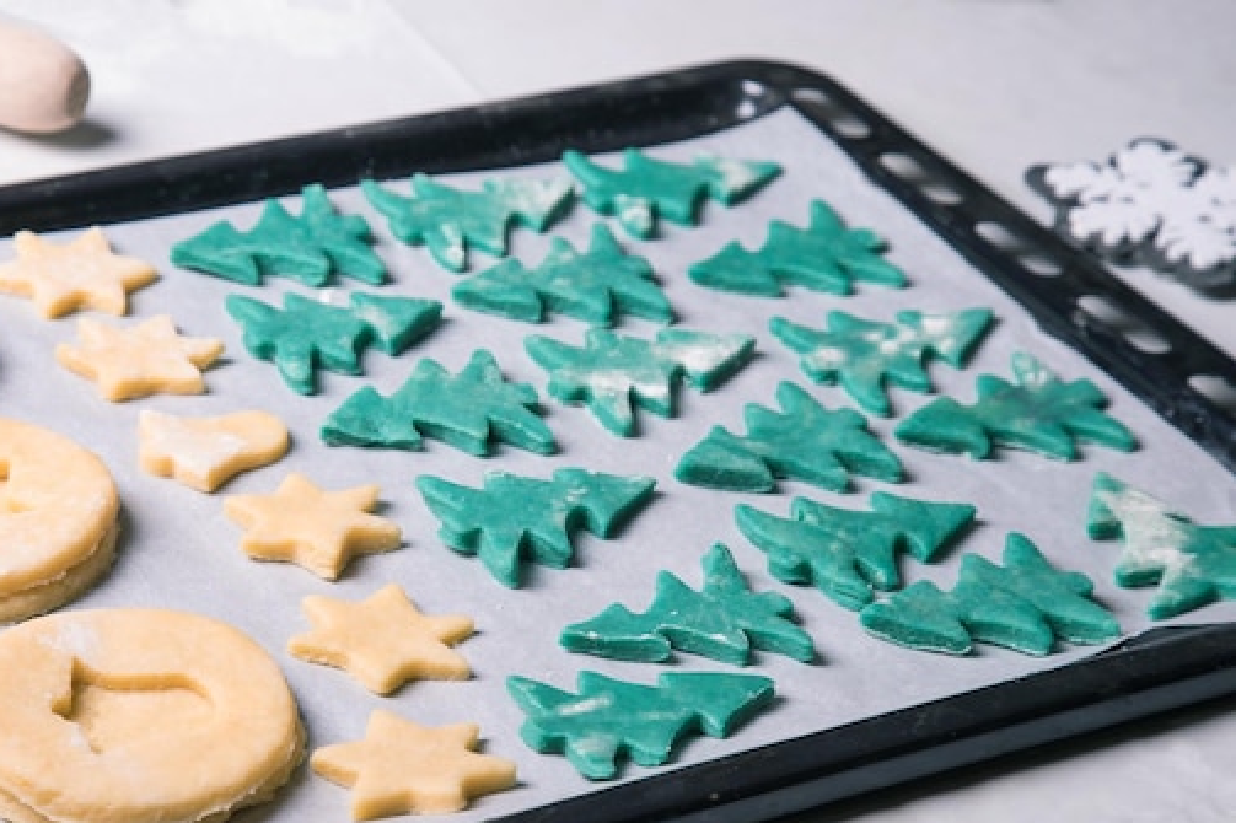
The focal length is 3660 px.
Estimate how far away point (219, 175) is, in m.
0.988
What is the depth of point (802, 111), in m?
1.066
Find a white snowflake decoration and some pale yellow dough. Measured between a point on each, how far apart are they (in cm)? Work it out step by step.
White snowflake decoration: pixel (1148, 210), depth ≈ 104.2 cm
Pale yellow dough: pixel (121, 725), depth ≈ 78.8 cm
Difference across the image ≈ 29.9 cm
Depth difference = 104.2 - 78.8 = 25.4 cm
Straight-line distance = √(difference across the image² + depth difference²) = √(29.9² + 25.4²) = 39.2 cm
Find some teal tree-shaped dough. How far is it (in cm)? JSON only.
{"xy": [632, 716], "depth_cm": 80.1}
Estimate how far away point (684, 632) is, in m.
0.831
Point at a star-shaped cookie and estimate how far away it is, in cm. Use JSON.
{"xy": [411, 767], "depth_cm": 77.9}
